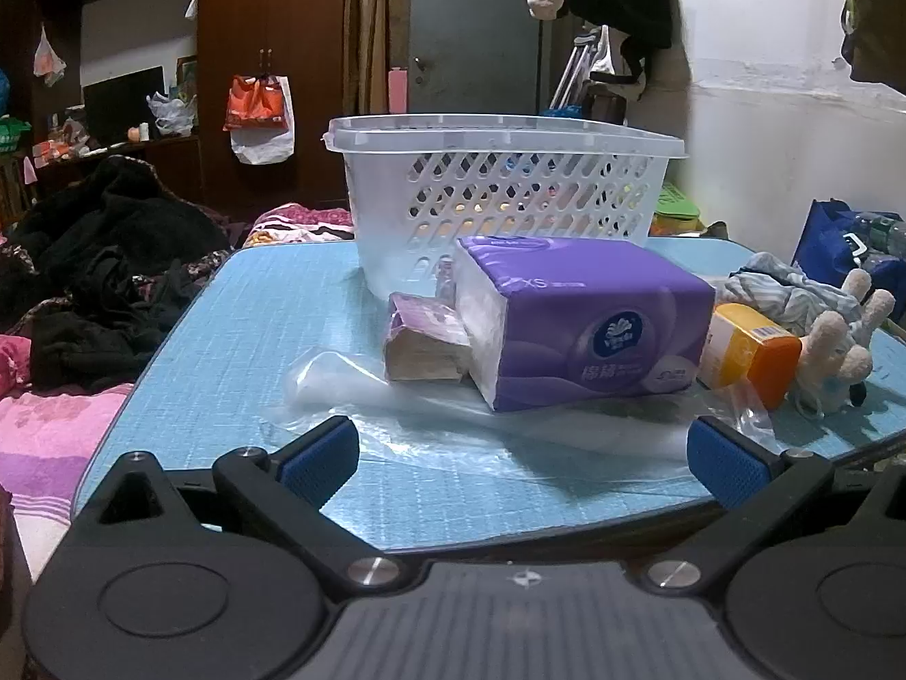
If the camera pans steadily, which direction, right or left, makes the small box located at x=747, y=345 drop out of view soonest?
left
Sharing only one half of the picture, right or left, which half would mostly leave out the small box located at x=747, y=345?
left
